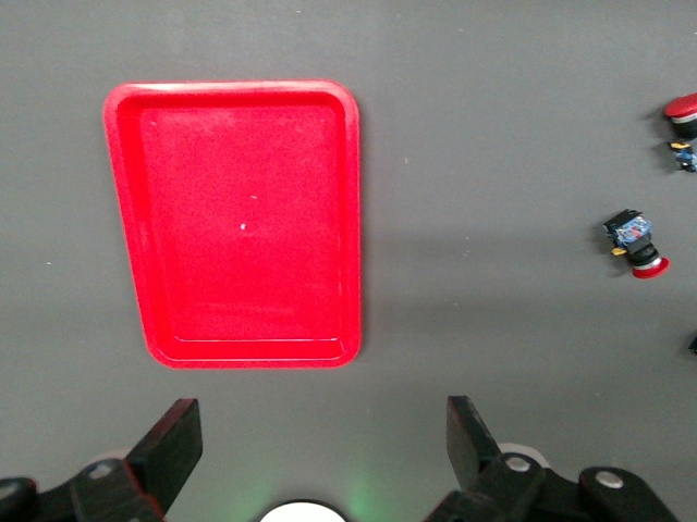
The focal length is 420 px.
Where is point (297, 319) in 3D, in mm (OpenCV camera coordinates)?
(-68, 68, 535)

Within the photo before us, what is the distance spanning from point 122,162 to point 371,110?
273mm

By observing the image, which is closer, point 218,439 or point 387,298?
point 387,298

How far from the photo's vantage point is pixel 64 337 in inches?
21.49

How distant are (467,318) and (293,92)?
1.104 ft

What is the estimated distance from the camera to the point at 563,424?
589 millimetres

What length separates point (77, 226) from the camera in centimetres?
49.8

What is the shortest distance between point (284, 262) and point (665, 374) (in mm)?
528

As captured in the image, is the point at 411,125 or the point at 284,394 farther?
the point at 284,394

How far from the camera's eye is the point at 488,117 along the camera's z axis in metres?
0.458

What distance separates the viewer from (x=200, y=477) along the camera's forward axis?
621 millimetres

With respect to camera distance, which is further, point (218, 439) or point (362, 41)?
point (218, 439)

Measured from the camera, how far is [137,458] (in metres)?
0.115

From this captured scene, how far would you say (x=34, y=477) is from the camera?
622mm

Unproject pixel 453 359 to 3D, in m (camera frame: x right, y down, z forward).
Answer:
(0.134, 0.124, 0.555)

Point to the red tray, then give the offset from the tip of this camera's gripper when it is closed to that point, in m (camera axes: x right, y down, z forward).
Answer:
(240, 218), offset (-0.120, -0.118, 0.329)

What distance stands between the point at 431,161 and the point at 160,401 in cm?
47.8

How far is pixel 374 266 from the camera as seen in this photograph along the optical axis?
1.686 feet
